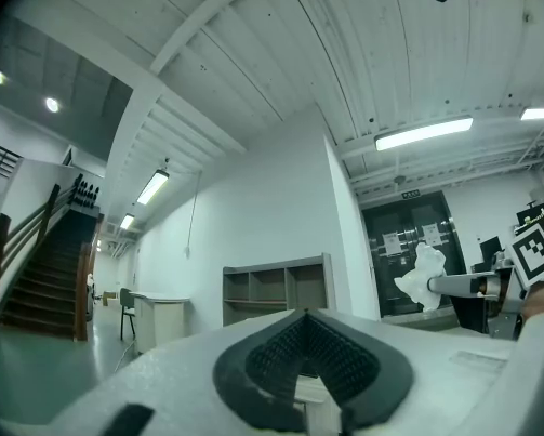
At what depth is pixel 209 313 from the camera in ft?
4.86

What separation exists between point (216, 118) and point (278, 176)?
3.208 feet

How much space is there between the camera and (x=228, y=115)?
5.584ft

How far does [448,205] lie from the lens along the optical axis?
2.23 meters

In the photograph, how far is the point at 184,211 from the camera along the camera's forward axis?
2.51 meters

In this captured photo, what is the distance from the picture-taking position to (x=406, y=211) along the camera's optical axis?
8.995 feet

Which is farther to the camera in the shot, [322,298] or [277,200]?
[277,200]

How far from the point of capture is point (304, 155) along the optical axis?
1.36 m

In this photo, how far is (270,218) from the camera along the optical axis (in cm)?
135.6

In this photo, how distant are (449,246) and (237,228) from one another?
3798 mm

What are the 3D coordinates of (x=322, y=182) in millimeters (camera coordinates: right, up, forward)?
(370, 270, 1159)

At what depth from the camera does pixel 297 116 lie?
1620 millimetres

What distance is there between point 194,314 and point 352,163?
298.2 cm

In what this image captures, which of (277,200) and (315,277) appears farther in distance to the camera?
(277,200)

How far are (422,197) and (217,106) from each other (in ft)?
13.01

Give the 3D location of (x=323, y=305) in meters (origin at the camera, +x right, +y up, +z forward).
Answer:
(0.301, -0.530, 0.865)

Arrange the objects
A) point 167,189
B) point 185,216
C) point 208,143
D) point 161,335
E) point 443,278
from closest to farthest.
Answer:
point 443,278, point 161,335, point 208,143, point 185,216, point 167,189

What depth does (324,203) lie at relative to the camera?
109.2 cm

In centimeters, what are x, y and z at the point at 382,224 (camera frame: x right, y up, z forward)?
(231.4, -10.7, 295.9)

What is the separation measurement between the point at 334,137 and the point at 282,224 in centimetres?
147.8

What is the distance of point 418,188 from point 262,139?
9.208 ft

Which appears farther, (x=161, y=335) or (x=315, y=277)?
(x=161, y=335)

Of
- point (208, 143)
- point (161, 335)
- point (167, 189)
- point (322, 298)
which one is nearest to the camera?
point (322, 298)
